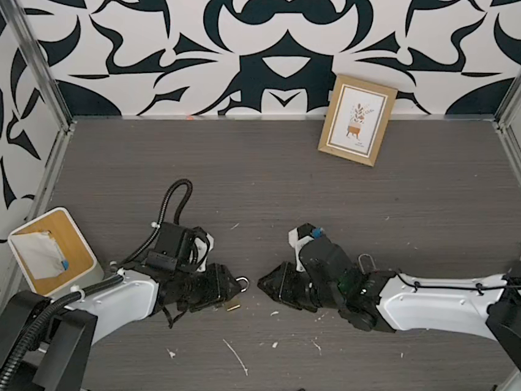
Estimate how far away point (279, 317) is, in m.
0.899
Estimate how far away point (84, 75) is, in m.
1.178
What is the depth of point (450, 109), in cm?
128.0
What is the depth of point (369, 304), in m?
0.645
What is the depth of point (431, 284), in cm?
59.0
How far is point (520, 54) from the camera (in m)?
1.154
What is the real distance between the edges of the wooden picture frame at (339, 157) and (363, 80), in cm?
19.5
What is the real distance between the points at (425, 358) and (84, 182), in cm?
86.6
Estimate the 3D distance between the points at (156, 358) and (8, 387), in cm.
48.2
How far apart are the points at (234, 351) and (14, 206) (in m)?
0.593
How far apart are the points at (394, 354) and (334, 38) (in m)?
0.701
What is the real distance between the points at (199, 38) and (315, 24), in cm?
27.7
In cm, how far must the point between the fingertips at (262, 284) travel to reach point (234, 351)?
13.3
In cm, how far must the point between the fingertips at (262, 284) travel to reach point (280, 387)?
18.1
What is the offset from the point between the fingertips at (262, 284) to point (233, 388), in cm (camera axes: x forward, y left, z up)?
-5.3, 5.1, -17.1
